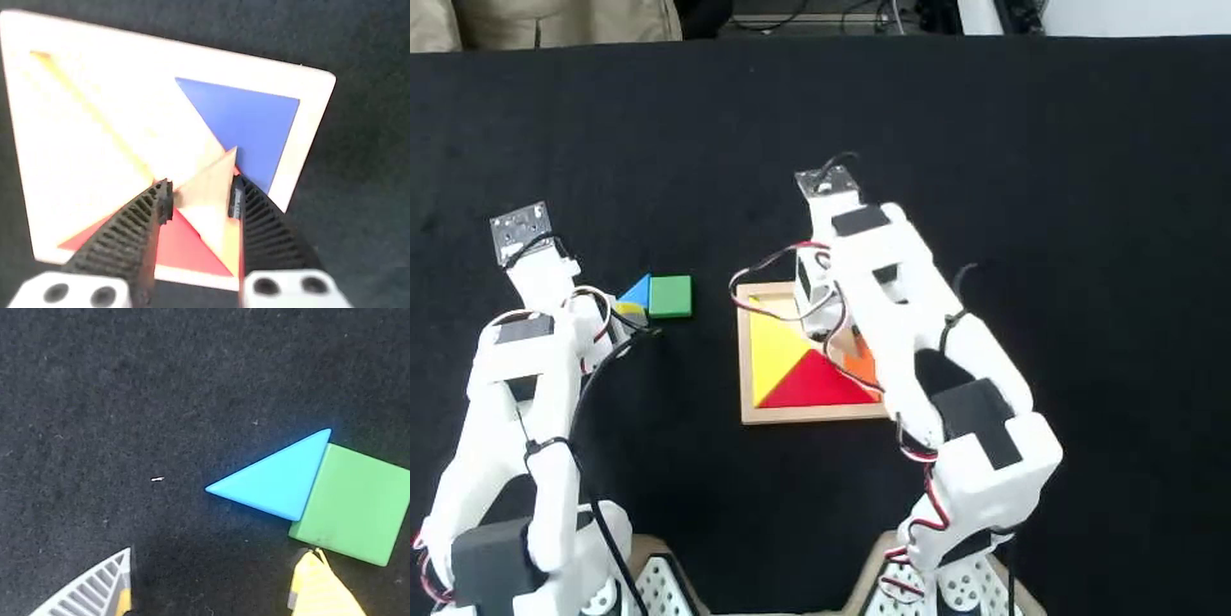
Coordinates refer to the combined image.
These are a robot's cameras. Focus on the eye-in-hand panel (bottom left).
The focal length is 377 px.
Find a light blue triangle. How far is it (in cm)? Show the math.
Position in the image: (276, 479)
Endpoints: (266, 457), (297, 520)
Size in the image = sqrt((297 - 266)**2 + (520 - 457)**2) = 70 px
True size ~ 2.4 cm
Distance from the camera = focal length * true size / size in the image = 377 * 2.4 / 70 = 12.9 cm
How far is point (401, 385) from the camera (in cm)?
13.7
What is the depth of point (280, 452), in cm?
12.8
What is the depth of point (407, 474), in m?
0.130
